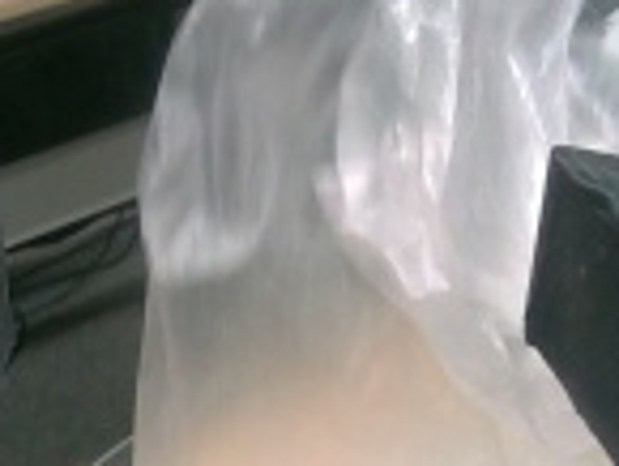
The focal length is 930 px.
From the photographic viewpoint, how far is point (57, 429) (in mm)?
1550

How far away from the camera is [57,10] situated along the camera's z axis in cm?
103.7

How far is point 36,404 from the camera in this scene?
1608 millimetres

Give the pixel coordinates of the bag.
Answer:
(429, 194)

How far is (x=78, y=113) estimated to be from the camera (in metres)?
1.684

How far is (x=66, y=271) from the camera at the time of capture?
1.996 meters

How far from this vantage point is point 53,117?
1654mm

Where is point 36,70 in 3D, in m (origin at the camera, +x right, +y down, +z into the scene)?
(-0.481, -0.284, 1.603)

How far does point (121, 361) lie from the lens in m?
1.704

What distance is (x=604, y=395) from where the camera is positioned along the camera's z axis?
10.2 cm

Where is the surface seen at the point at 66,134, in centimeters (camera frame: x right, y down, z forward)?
(-44.9, -18.0, 168.0)
